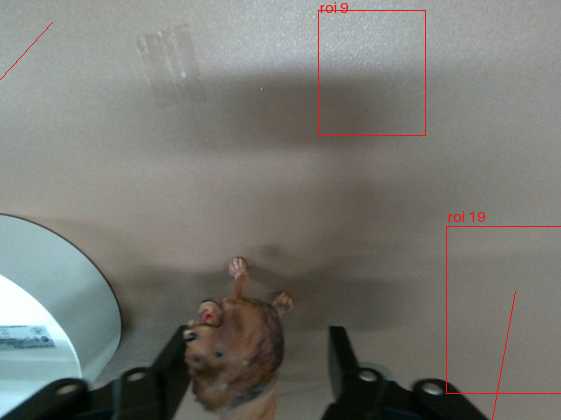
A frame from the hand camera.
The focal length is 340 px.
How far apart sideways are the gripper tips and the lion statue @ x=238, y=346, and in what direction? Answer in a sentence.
The horizontal offset in the image from the tool tip to the lion statue @ x=238, y=346 is 0.4 cm left.
